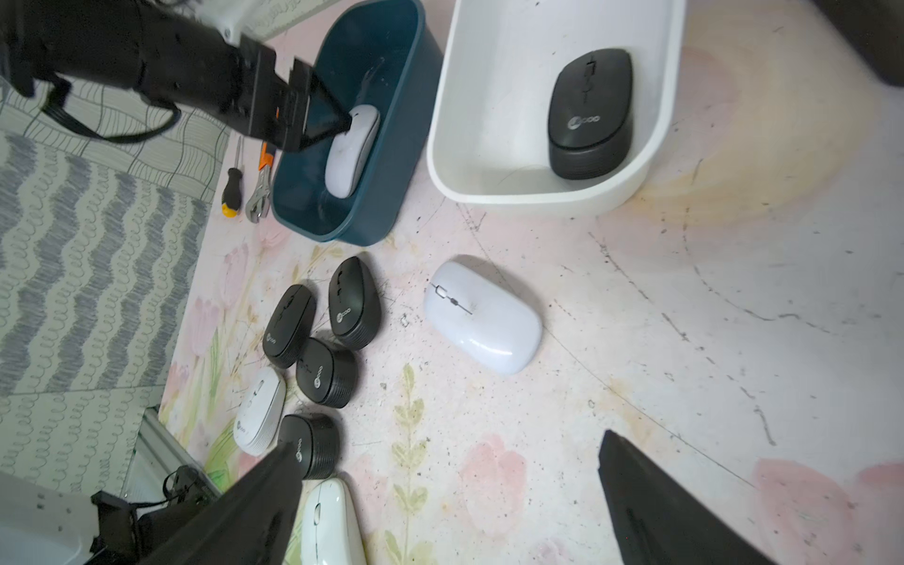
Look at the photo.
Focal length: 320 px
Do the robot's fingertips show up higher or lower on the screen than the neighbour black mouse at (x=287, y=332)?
The robot's fingertips are lower in the frame.
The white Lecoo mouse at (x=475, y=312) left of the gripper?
No.
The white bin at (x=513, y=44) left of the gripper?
No.
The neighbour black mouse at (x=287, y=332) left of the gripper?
Yes.
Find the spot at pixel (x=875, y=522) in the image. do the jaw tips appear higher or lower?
The jaw tips are higher in the image.
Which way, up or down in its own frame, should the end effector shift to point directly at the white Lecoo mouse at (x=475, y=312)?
The gripper should go down.
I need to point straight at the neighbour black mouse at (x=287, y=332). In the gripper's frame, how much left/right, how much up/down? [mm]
Move 193 mm left and 136 mm down.
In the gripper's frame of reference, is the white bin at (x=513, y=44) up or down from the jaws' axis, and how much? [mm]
Shift 139 mm up to line up.
